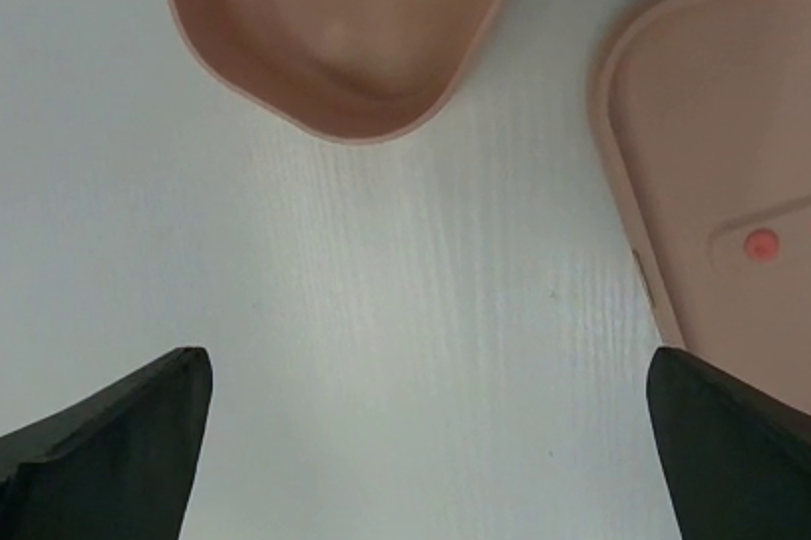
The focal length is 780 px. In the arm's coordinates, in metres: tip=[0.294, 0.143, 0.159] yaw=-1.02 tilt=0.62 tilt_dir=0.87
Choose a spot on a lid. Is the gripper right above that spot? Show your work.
Lid: at (766, 137)
Spot straight below the gripper: (517, 205)
Gap right in the image ≈ 0.084 m
Gap up in the image ≈ 0.027 m
Image right, in the arm's axes = (cos(yaw), sin(yaw)) = (cos(-1.02), sin(-1.02)) = (0.523, -0.852)
Image up, in the arm's axes = (-sin(yaw), cos(yaw)) = (0.852, 0.523)
Move = gap right * image right + gap up * image up = 0.084 * (0.523, -0.852) + 0.027 * (0.852, 0.523) = (0.067, -0.057) m
Target = tip + move = (0.294, 0.143) + (0.067, -0.057) = (0.361, 0.086) m
Distance to move = sqrt(0.067^2 + (-0.057)^2) = 0.088 m
Lined up (within 0.02 m)? 0.088 >= 0.02, so no
